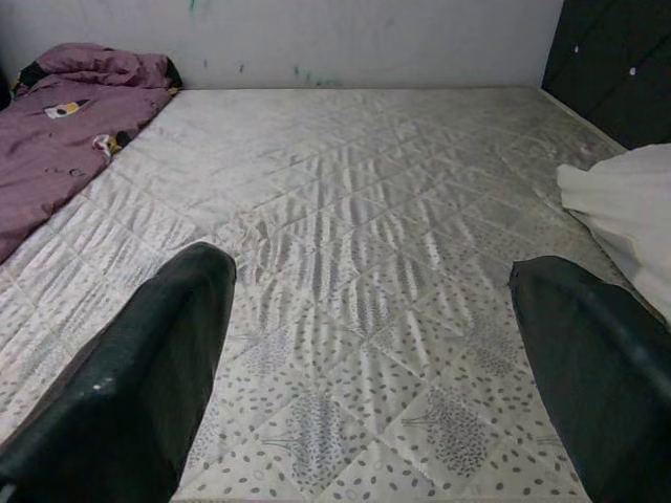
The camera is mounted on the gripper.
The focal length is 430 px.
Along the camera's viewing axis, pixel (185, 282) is 0.077 m out.
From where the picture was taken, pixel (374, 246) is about 0.744 m away.
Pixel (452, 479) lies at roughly 0.431 m from the camera.
